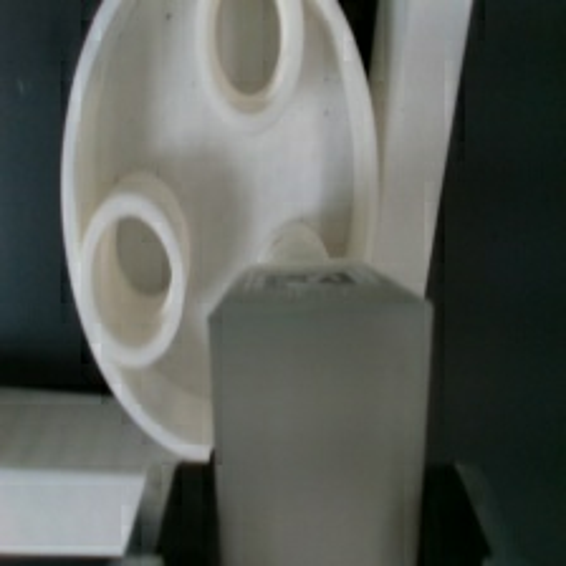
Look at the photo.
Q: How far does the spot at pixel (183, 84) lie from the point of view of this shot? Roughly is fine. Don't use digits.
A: One hundred forty-six millimetres
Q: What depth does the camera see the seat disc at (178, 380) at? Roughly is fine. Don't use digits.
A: One hundred sixty millimetres
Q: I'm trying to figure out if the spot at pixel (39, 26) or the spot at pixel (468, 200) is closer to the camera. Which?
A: The spot at pixel (39, 26)
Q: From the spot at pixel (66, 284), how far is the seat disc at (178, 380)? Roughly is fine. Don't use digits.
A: Forty-nine millimetres
